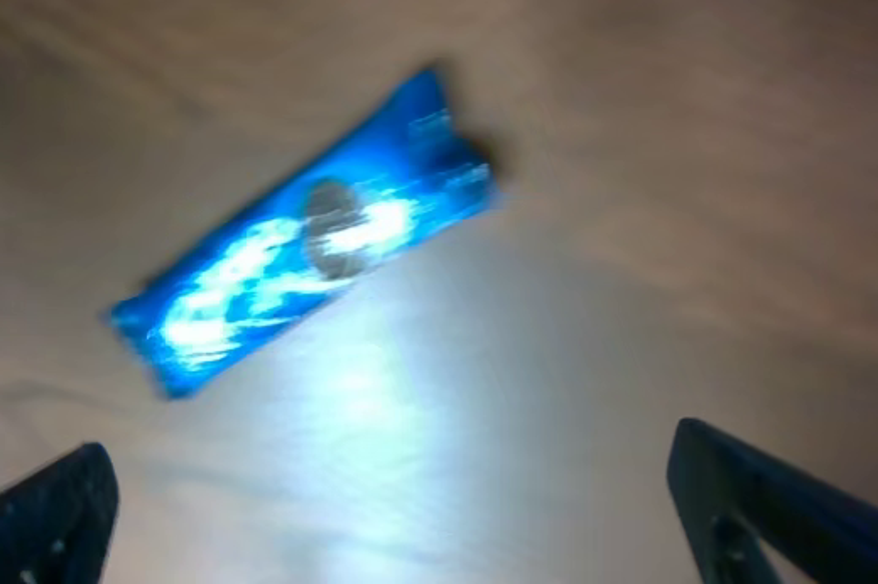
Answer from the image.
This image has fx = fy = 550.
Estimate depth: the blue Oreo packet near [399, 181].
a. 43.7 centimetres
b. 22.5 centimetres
b. 22.5 centimetres
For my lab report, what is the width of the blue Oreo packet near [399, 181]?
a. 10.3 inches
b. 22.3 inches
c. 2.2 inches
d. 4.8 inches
c. 2.2 inches
